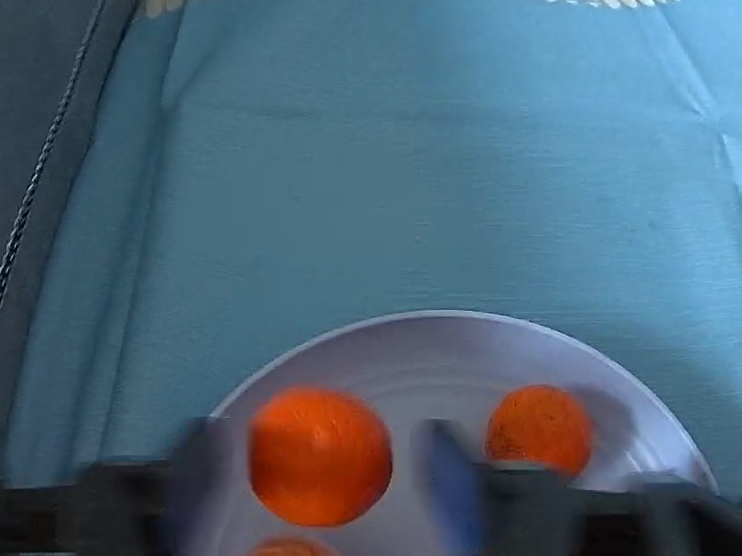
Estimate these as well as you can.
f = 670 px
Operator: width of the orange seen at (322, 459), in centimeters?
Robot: 2.9 centimeters
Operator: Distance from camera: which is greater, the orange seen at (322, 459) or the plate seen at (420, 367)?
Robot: the plate
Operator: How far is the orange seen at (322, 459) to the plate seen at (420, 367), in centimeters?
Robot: 10.8 centimeters
